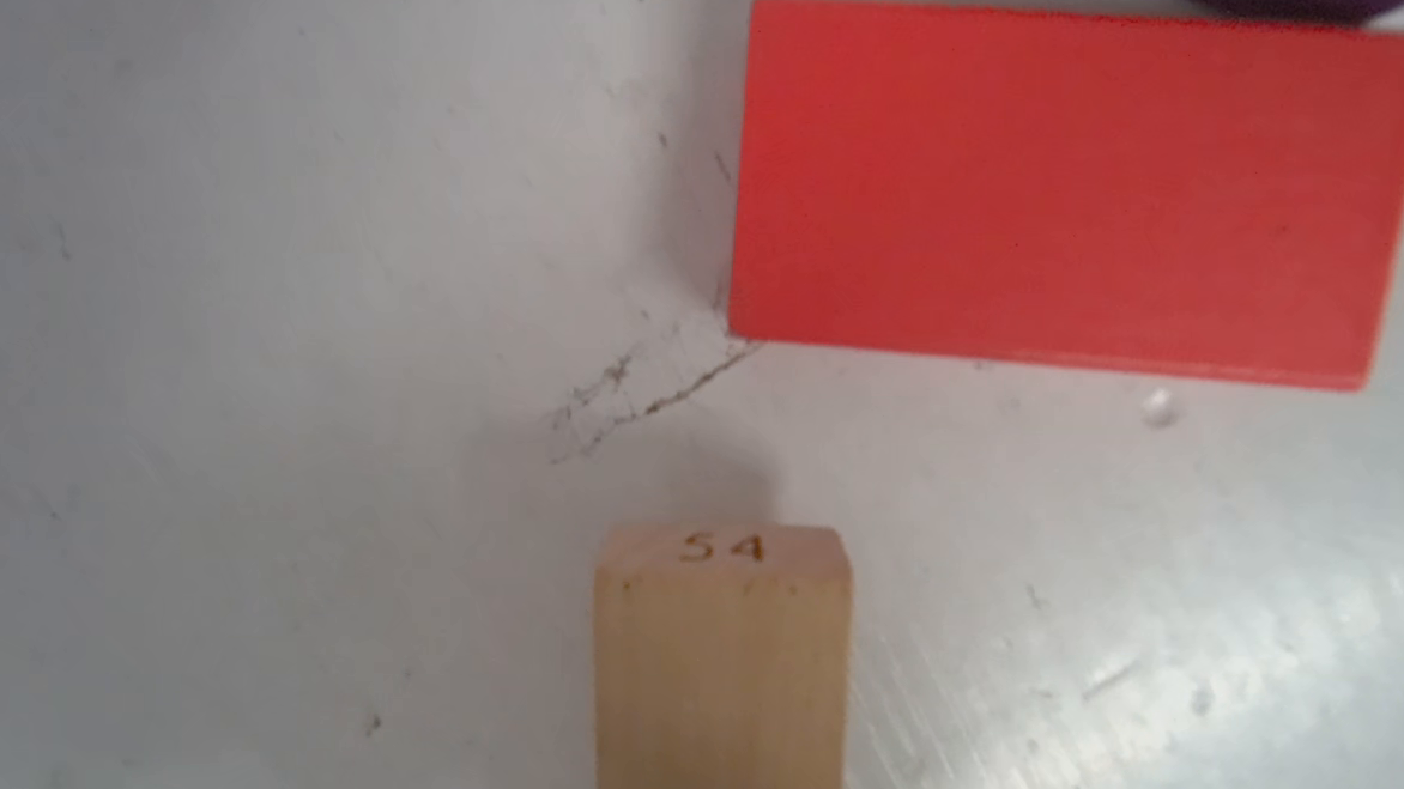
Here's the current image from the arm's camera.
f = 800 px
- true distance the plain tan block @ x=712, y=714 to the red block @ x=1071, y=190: 6 centimetres.
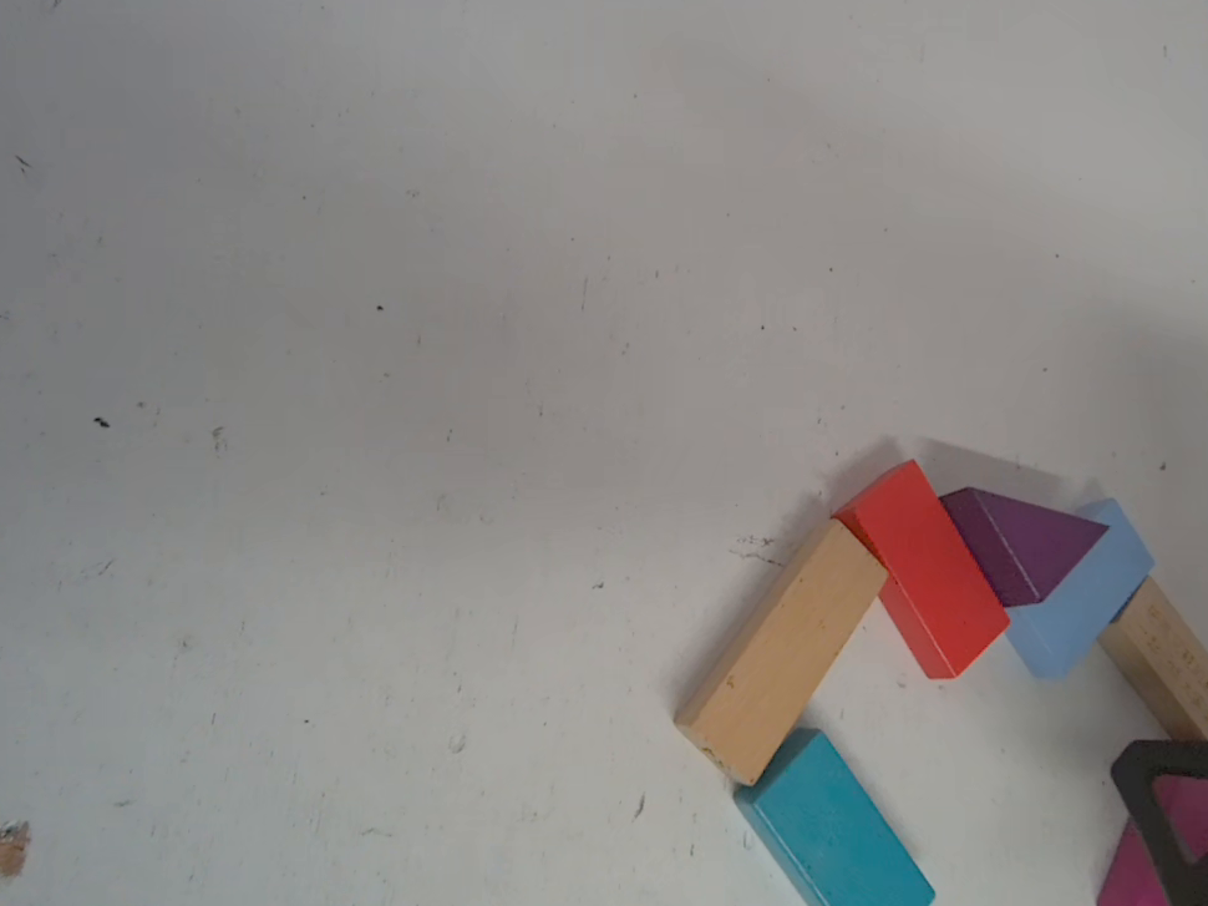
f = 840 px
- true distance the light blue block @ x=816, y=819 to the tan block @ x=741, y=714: 3 centimetres.
